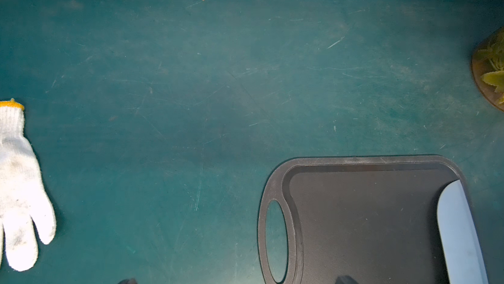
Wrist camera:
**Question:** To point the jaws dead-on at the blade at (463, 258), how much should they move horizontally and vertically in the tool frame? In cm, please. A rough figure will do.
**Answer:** right by 31, down by 15

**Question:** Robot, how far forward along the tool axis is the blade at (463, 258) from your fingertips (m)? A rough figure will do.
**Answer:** 0.13

